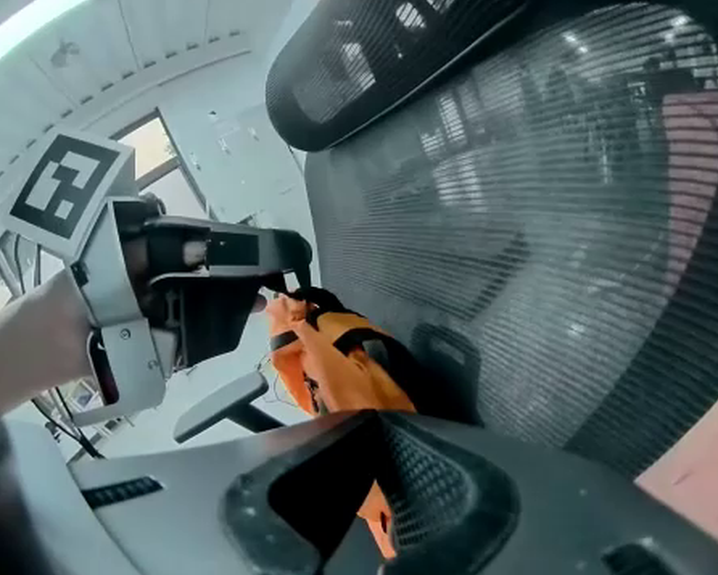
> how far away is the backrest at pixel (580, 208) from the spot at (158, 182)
It comes to 3.468 m.
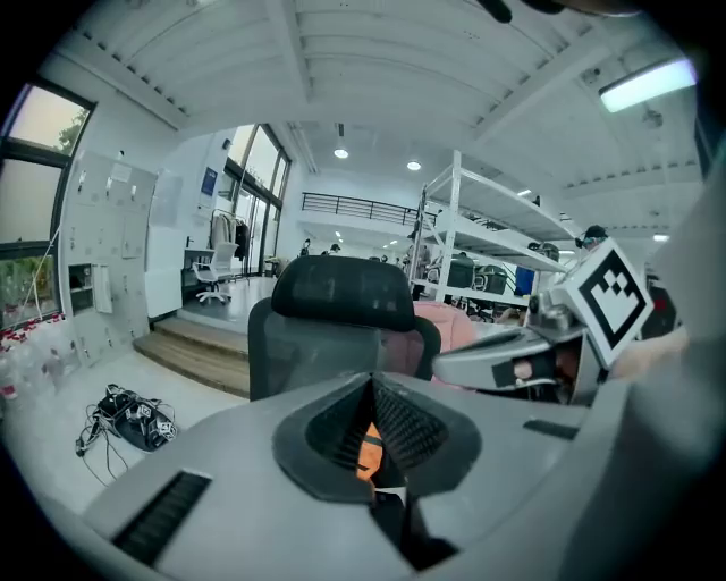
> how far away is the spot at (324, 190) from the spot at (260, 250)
It comes to 3.705 m.
